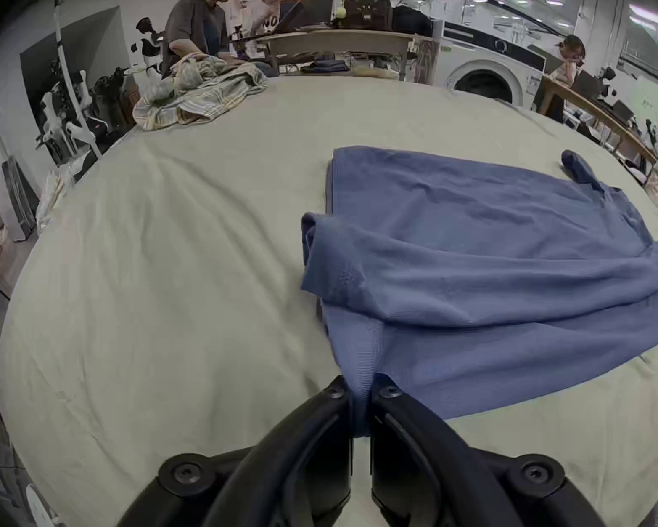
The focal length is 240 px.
depth at pixel [323, 254] ... 0.14 meters.
depth to pixel [407, 359] ... 0.13 meters.
pixel [314, 326] to pixel [281, 203] dist ... 0.14 meters.
nearer item, pixel [213, 444] vs pixel [299, 176] ... Pixel [213, 444].
straight-line distance pixel [299, 176] to pixel [407, 359] ... 0.22 meters.
pixel [314, 326] range from camera ... 0.17 meters.
depth of pixel [281, 203] ... 0.24 meters.
